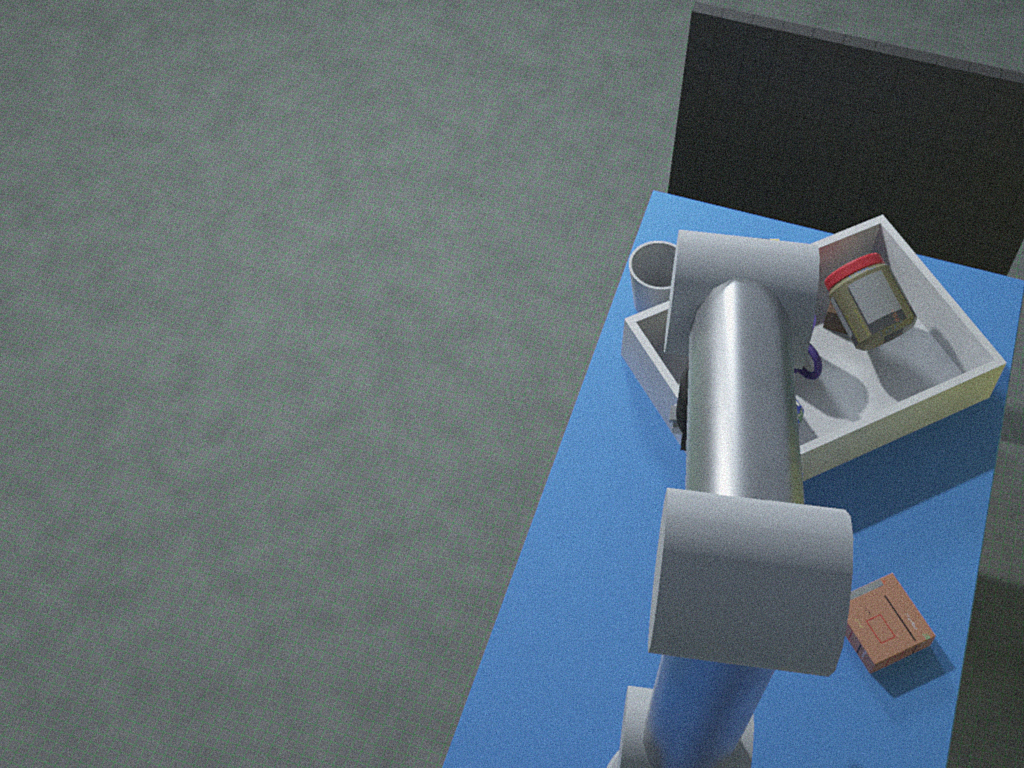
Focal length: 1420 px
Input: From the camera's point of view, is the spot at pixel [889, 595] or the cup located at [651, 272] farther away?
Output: the cup located at [651, 272]
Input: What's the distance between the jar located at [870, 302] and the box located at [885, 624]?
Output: approximately 0.39 m
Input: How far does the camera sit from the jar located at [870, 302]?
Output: approximately 1.71 m
